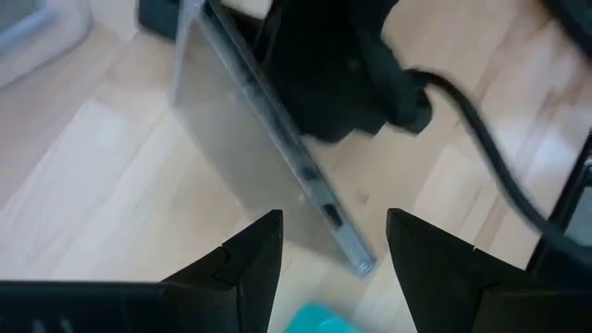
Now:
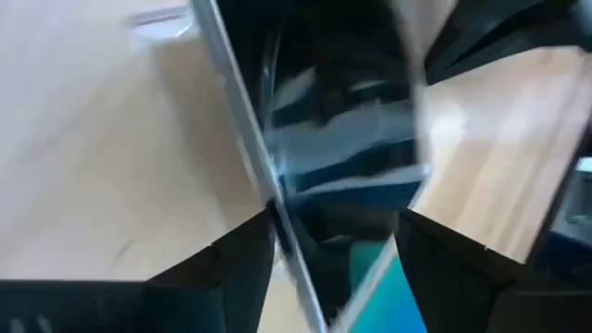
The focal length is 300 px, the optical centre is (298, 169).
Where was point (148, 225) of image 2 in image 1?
hidden
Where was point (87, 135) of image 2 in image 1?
[58, 240]
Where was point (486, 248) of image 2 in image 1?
on the gripper
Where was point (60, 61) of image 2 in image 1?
[45, 207]
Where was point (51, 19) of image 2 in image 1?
[40, 189]
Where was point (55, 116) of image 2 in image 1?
[43, 233]
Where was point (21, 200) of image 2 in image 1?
[28, 275]
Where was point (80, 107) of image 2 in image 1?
[55, 227]
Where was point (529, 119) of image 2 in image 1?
[471, 171]
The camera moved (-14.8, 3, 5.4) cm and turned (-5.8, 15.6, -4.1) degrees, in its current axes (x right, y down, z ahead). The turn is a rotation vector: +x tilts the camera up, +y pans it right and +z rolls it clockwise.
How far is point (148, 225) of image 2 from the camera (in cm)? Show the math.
In image 1: hidden, so can't triangulate
Depth by eye ≈ 12.3 cm
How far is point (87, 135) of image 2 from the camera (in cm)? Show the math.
In image 1: (58, 240)
Lens distortion: small
With the camera's turn undone = (58, 240) rotated by (5.8, -15.6, 4.1) degrees = (-117, 201)
Parallax in x = -117 − 87 = -204 px
Pixels from centre = -117 − 298 = -415 px
Depth = (focal length × move right − pixels from centre × move ahead) ÷ parallax = (300 × (-14.8) − (-415) × 5.4) ÷ (-204) = (-4440 − (-2241)) ÷ (-204) = -2199 ÷ (-204) = 10.8 cm
